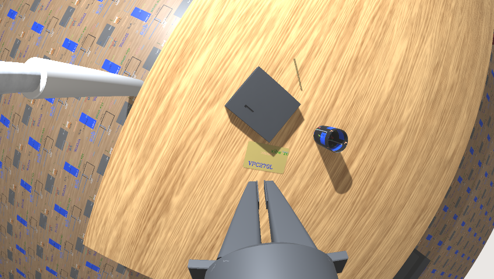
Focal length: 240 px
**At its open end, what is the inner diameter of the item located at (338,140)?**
4.2 centimetres

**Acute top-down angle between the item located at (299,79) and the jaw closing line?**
78°

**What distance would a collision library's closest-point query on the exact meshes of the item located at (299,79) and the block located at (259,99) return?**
2.7 centimetres

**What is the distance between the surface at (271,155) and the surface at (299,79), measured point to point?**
16.1 centimetres

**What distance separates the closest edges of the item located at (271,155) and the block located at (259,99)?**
0.7 centimetres

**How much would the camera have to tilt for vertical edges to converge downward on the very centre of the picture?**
14°

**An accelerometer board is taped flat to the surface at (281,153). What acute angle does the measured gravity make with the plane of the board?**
90°

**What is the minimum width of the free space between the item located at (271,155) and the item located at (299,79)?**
12.1 centimetres

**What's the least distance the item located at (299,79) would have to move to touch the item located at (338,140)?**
8.6 centimetres

